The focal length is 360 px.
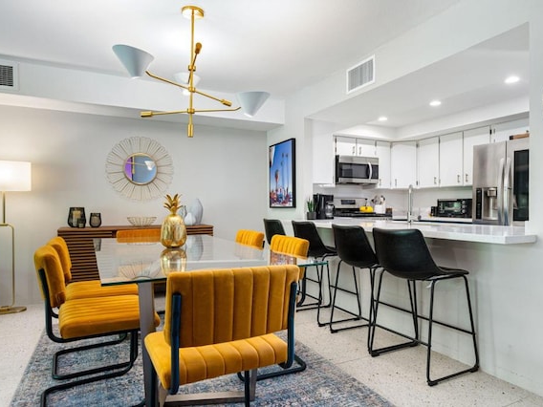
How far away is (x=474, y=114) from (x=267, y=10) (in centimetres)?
342

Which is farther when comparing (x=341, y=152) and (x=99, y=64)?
(x=341, y=152)

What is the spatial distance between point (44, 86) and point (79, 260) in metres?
1.82

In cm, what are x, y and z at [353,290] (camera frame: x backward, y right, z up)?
(-366, 83, -88)

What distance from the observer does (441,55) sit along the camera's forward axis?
8.70 feet

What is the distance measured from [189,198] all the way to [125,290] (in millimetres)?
2314

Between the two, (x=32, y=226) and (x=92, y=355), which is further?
(x=32, y=226)

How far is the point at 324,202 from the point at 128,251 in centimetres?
266

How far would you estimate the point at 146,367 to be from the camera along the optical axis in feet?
5.73

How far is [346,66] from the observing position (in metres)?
3.65

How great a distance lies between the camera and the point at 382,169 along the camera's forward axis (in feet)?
19.9

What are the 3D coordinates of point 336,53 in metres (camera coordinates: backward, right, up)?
(-3.37, 0.61, 1.39)

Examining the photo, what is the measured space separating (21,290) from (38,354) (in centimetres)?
183

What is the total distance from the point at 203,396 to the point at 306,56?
292 centimetres

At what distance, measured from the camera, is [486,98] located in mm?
4279

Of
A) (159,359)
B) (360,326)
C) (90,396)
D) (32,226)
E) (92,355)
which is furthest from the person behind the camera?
(32,226)

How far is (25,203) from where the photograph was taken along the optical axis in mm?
4177

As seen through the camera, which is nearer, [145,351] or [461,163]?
[145,351]

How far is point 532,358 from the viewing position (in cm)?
214

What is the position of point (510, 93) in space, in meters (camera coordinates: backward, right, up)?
(-4.05, 2.70, 1.24)

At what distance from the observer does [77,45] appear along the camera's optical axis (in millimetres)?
3227

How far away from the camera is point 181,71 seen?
150 inches

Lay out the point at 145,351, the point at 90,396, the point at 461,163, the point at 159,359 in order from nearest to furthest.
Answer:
the point at 159,359
the point at 145,351
the point at 90,396
the point at 461,163
